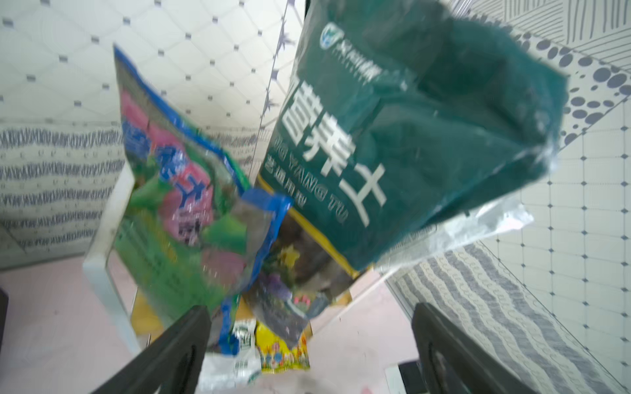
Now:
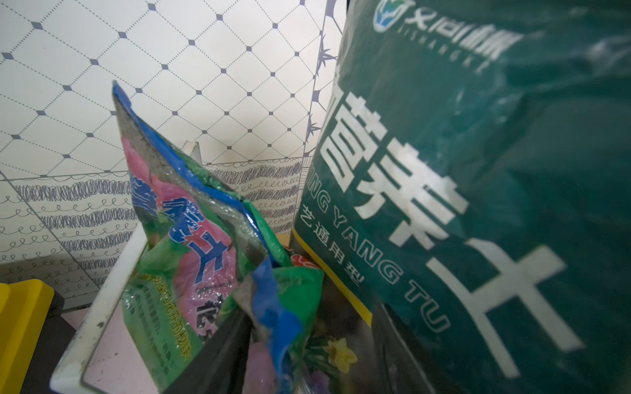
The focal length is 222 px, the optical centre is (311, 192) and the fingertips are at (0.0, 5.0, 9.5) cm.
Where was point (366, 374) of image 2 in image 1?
[305, 263]
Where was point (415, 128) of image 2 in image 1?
[336, 108]
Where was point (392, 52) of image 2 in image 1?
[328, 63]
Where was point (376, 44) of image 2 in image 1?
[320, 55]
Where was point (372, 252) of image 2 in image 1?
[311, 181]
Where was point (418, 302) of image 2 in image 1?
[334, 208]
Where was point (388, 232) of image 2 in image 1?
[320, 167]
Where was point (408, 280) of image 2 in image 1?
[330, 196]
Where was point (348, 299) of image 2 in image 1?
[296, 219]
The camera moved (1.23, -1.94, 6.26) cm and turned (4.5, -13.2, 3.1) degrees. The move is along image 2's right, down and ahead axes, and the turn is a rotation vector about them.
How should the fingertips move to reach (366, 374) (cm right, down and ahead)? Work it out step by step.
Match in image 1: (305, 263)
Lens distortion: small
Corrected for the turn = (305, 263) rotated by (-4.5, 13.2, -3.1) degrees = (362, 284)
Parallax in y = 284 - 374 = -90 px
Pixels from centre = 284 - 192 = 92 px
Depth = (focal length * move down - pixels from centre * move ahead) / parallax = (222 * (-1.94) - 92 * 6.26) / (-90) = (-430.68 - 575.92) / (-90) = -1006.6 / (-90) = 11.2 cm
Right of the camera ≈ 2.8 cm
Down from the camera ≈ 8.7 cm
Offset = (right, down, depth) - fingertips = (2.8, 8.7, 11.2) - (0.0, 5.0, 9.5) = (2.8, 3.7, 1.7) cm
Between the fingers? no
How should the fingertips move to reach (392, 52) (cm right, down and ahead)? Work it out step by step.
Match in image 1: (328, 63)
Lens distortion: small, but non-square pixels can throw off triangulation
Depth by eye ≈ 8.3 cm
Right of the camera ≈ 3.0 cm
Down from the camera ≈ -4.9 cm
Offset = (right, down, depth) - fingertips = (3.0, -4.9, 8.3) - (0.0, 5.0, 9.5) = (3.0, -9.9, -1.2) cm
Between the fingers? no
